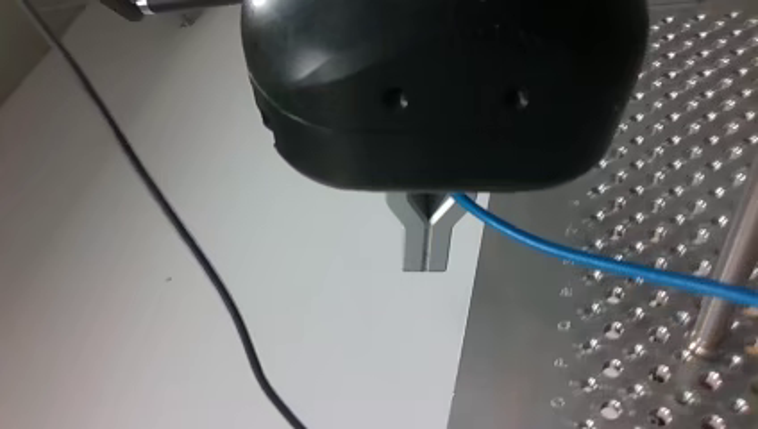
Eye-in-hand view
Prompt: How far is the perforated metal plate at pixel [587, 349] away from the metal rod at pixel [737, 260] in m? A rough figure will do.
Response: 0.09

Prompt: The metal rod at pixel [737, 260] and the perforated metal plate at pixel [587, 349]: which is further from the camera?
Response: perforated metal plate

